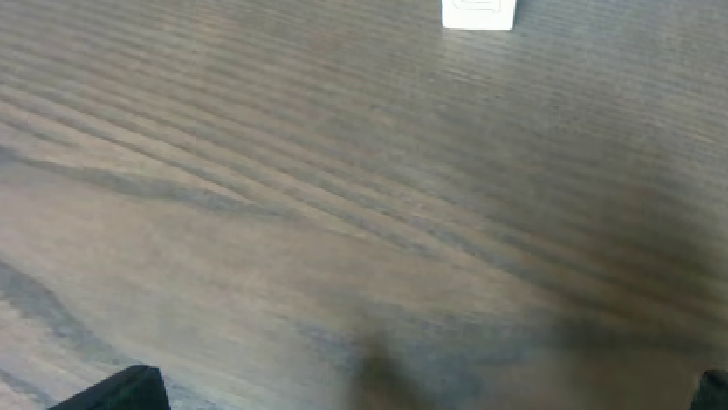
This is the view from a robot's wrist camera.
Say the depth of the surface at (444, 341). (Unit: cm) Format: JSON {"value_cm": 18.0}
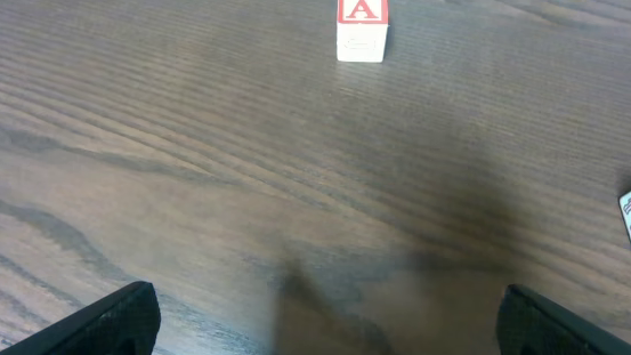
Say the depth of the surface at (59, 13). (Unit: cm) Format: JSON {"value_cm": 27.4}
